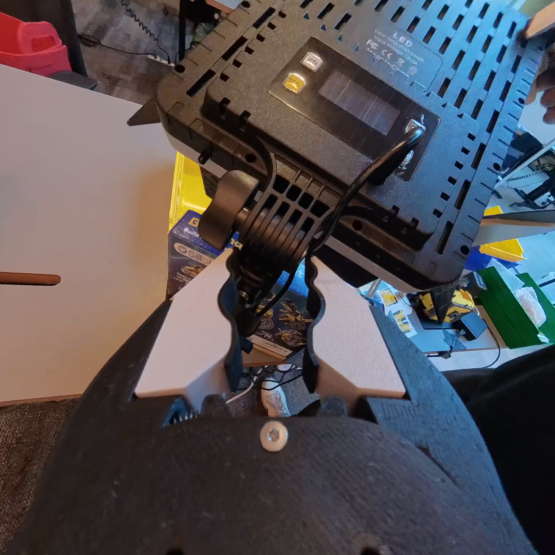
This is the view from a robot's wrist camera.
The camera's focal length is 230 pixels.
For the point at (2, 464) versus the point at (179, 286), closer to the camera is the point at (179, 286).
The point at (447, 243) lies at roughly 14 cm from the camera.
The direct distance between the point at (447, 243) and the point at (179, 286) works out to 35 cm.
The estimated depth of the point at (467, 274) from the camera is 86 cm.
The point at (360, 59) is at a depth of 15 cm.
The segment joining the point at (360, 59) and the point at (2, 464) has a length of 131 cm.
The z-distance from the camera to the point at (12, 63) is 61 cm.
